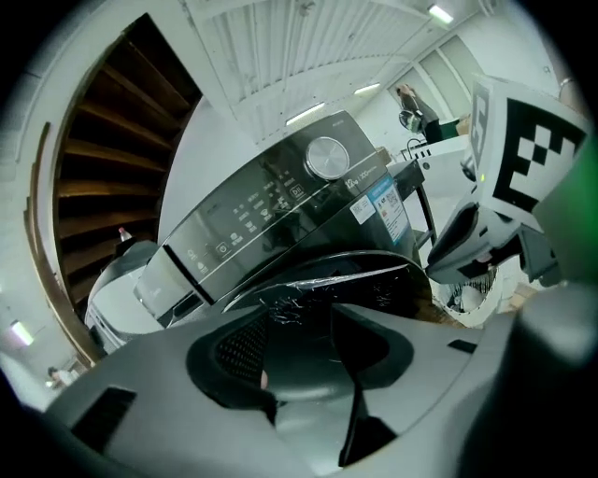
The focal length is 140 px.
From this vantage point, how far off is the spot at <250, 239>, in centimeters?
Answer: 20.7cm
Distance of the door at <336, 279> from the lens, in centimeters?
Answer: 18.8cm
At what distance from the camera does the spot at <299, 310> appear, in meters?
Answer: 0.188m
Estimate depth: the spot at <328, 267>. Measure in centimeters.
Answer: 18.8cm
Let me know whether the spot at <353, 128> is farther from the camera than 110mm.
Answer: yes
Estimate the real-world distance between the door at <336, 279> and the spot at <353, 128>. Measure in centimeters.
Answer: 26.1cm
